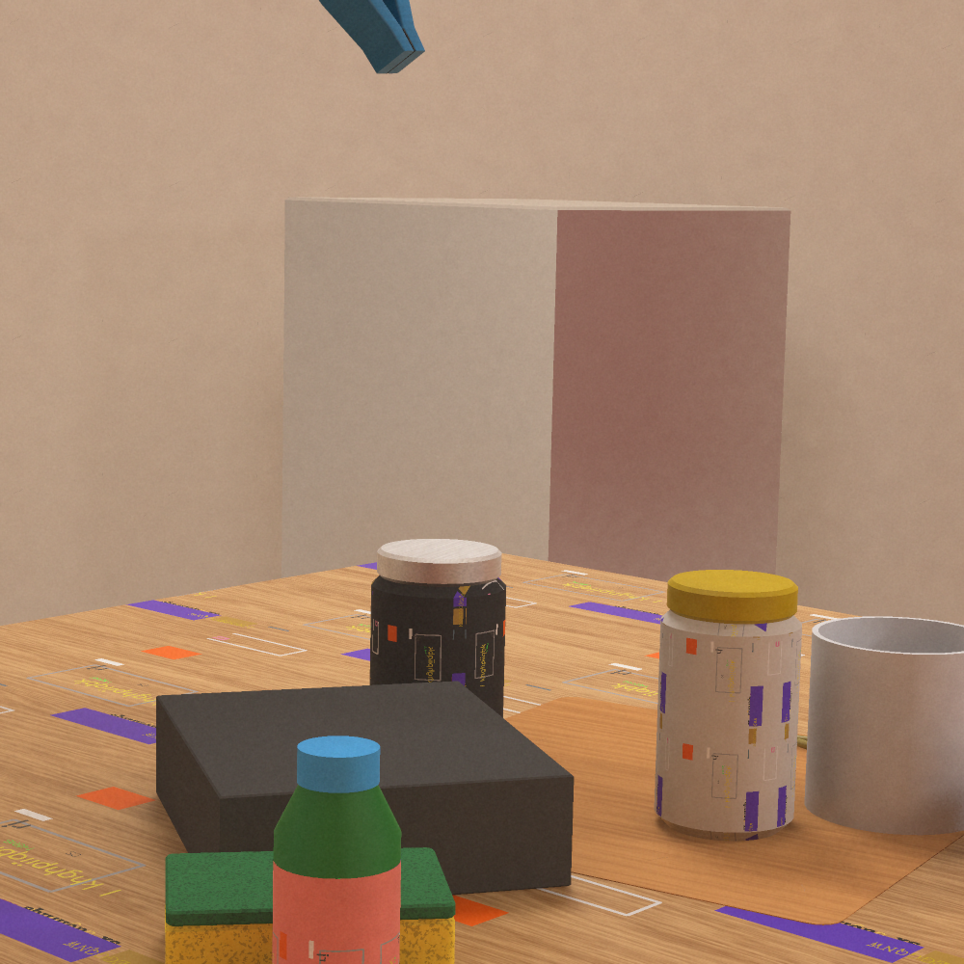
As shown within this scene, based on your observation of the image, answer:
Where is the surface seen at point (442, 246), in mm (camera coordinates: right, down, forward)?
(-48, -292, 2701)

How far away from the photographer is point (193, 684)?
4.314ft

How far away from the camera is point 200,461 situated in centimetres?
353.0

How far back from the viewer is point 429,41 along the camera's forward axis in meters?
3.460

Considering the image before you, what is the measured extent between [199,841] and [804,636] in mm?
637

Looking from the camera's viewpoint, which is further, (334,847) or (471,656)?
(471,656)

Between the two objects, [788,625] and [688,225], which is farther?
[688,225]

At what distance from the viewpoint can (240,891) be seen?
33.23 inches

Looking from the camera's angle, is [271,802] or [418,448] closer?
[271,802]

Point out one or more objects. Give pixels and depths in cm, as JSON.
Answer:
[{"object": "box", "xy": [427, 775], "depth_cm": 94.5}, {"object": "bottle", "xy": [336, 860], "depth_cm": 77.1}]

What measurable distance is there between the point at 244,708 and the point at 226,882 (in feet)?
0.680

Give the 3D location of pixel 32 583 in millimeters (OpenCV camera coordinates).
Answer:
(-731, 165, 3540)

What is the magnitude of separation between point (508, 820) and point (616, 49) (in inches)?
105.48

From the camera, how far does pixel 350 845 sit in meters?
0.772

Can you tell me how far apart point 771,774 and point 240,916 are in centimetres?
30.4

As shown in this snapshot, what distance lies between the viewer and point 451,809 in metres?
0.937

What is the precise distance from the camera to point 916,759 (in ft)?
3.409

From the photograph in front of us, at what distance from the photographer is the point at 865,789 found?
1047 millimetres
